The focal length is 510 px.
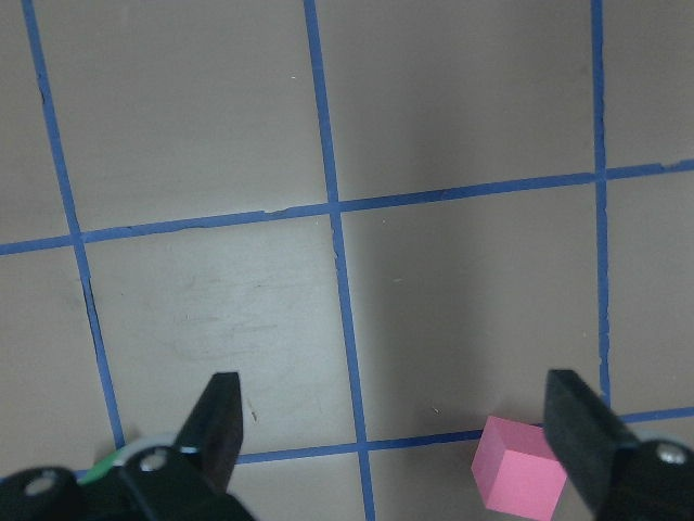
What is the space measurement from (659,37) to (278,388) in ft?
1.508

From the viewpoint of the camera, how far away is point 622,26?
42.6 cm

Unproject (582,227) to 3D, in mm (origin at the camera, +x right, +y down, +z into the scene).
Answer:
(205, -28, 458)

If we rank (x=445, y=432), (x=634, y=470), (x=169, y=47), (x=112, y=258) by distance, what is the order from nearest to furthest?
(x=634, y=470), (x=169, y=47), (x=112, y=258), (x=445, y=432)

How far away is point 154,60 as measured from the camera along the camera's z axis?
1.417ft

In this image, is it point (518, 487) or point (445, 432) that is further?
point (445, 432)

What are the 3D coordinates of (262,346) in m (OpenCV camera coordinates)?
(-0.088, 0.083, 0.480)

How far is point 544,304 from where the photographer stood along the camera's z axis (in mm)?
472

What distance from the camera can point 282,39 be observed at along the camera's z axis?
16.88 inches

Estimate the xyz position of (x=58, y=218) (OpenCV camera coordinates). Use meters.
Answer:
(-0.269, -0.036, 0.457)

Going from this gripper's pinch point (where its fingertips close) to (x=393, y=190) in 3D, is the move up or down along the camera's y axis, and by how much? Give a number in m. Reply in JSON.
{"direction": "up", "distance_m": 0.099}

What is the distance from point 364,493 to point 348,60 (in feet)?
1.350

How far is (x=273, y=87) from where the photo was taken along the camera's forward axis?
43.6cm

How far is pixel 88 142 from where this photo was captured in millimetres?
445

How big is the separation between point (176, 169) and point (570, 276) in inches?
14.55

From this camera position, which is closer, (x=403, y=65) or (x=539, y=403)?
(x=403, y=65)

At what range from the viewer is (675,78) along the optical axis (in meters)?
0.434

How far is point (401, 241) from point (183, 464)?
0.373m

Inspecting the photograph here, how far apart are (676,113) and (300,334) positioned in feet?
1.269

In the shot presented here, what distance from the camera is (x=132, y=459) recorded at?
0.098 m

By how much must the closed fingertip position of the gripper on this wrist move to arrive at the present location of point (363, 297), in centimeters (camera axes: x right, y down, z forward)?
(-0.4, -0.2, 31.2)

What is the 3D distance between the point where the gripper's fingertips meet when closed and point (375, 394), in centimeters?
34.2

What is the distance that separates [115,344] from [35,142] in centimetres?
19.5

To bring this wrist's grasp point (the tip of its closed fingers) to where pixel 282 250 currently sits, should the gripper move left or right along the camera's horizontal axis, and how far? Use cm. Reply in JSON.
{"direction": "left", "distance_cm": 7.8}

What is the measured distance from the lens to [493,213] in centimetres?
45.6

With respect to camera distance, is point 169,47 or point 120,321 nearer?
point 169,47

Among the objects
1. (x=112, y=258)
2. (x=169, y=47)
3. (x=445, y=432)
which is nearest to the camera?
(x=169, y=47)
